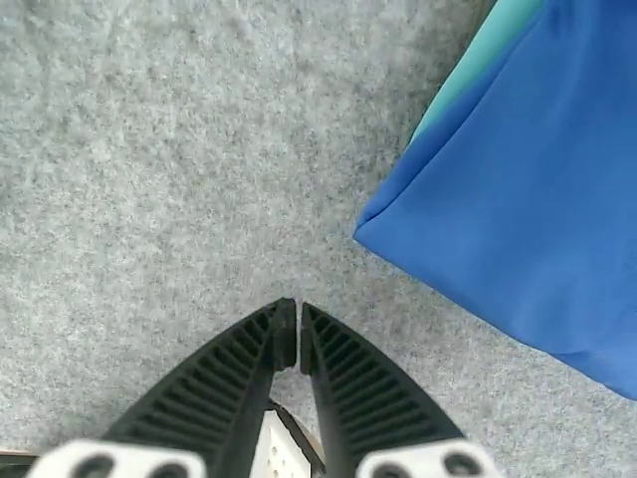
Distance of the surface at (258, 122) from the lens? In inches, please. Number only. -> 8.5
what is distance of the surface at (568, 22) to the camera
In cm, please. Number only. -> 14.4
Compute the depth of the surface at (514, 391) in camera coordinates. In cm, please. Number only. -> 27.0
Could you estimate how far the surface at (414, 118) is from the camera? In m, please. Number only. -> 0.215
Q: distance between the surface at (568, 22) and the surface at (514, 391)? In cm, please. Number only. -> 20.8
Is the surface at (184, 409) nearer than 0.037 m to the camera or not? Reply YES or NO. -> NO
